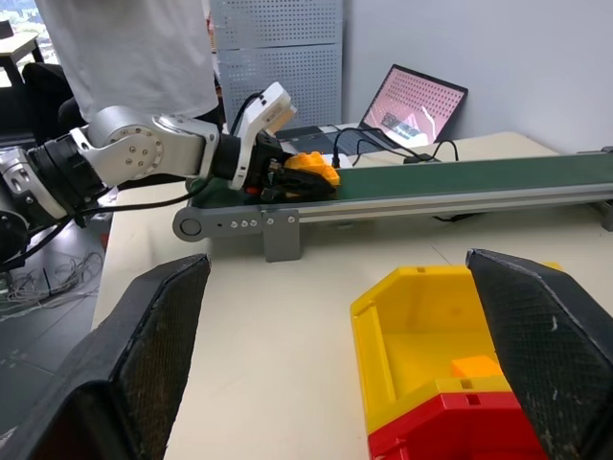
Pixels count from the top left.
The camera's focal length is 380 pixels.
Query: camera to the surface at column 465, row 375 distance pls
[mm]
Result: 290 mm
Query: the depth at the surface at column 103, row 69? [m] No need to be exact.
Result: 0.84 m
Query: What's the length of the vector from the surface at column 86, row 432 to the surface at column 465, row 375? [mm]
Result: 296 mm
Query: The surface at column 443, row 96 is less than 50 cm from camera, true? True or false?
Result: false
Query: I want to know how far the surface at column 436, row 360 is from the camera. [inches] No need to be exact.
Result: 13 in
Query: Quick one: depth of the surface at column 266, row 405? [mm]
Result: 301 mm
